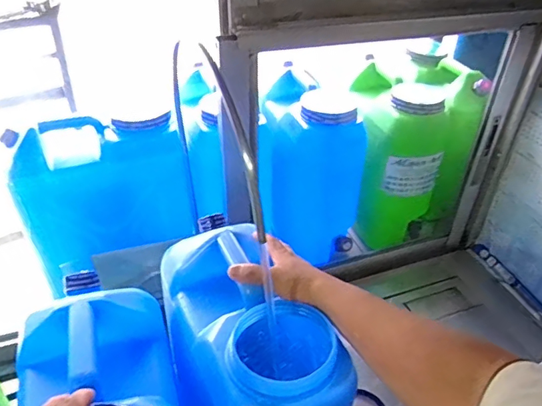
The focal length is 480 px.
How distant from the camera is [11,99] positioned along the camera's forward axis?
3.966 ft

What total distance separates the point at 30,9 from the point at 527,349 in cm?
131.1

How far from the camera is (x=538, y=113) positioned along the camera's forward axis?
3.130 ft

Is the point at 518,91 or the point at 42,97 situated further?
the point at 42,97

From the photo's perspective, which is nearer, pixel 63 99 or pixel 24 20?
pixel 24 20

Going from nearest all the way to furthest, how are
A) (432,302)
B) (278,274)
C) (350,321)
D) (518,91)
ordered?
(350,321) → (278,274) → (518,91) → (432,302)

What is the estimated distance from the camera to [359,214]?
1216mm

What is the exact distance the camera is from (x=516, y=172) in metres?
1.037

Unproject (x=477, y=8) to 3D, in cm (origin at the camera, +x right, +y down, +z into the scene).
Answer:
(36.3, -33.9, 83.4)

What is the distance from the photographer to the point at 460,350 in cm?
41.1

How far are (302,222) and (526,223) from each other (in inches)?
19.86

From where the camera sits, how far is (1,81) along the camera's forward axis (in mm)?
1174

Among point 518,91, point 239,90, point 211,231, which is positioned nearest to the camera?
point 211,231

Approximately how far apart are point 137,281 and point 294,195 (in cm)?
38.4

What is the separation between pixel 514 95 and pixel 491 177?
7.94 inches

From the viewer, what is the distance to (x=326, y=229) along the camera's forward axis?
45.53 inches

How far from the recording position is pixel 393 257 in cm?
116.8

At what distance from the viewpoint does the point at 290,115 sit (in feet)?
3.321

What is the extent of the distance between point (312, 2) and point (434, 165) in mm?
501

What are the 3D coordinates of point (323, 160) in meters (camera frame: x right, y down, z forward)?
(0.116, -0.091, 1.038)

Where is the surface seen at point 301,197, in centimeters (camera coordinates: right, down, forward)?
(7.3, -1.2, 109.7)

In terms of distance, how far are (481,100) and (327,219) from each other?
453mm

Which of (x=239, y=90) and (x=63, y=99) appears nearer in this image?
(x=239, y=90)
